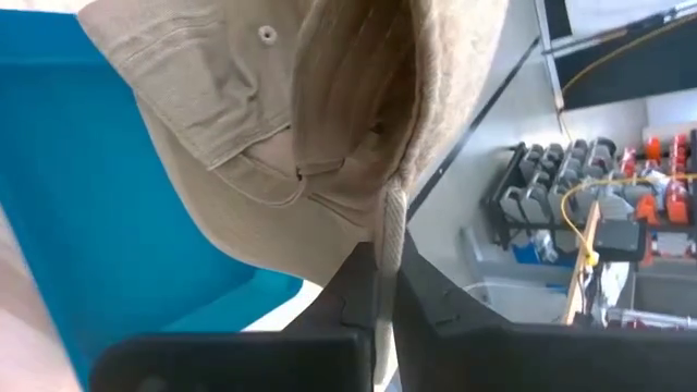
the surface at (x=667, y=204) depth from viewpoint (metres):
2.13
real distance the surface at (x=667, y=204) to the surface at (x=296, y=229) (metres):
2.80
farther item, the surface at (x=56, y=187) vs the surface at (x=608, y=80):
surface at (x=608, y=80)
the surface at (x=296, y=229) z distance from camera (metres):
0.15
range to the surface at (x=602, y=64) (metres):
4.10
